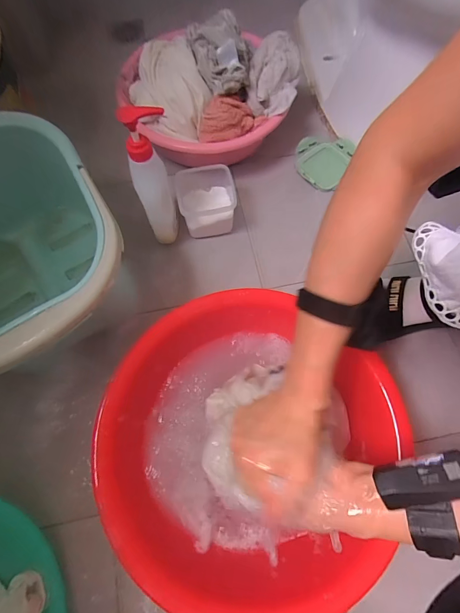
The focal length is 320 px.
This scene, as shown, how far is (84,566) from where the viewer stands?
44.3 centimetres

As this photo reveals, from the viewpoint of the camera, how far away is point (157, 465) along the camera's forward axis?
443 millimetres

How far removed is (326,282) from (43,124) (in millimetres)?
451

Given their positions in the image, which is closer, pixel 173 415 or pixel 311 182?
pixel 173 415

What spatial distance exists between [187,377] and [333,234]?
0.32m

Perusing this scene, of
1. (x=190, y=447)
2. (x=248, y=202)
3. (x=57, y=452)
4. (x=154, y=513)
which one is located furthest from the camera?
(x=248, y=202)

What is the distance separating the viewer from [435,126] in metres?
0.21

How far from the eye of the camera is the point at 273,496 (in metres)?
0.30

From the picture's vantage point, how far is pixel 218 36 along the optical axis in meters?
0.53

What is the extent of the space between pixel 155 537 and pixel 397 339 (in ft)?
1.55

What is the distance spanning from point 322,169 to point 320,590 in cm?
68.5

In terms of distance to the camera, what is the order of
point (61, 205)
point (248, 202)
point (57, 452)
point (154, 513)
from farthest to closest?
point (248, 202) → point (61, 205) → point (57, 452) → point (154, 513)

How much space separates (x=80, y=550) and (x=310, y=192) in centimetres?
73.2

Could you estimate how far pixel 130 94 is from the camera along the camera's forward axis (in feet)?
1.91

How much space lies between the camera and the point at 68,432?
0.51 m

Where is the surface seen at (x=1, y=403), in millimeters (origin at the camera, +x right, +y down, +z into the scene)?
(-384, 163, 535)

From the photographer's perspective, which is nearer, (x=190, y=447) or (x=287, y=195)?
(x=190, y=447)

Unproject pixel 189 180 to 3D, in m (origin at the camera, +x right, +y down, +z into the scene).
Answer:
(-0.077, -0.239, 0.603)

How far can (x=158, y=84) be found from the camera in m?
0.56

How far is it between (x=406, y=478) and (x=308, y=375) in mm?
109

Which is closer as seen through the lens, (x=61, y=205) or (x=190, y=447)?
(x=190, y=447)

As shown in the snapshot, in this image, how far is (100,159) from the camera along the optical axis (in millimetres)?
688

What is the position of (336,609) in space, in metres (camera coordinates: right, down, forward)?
(0.111, 0.316, 0.332)
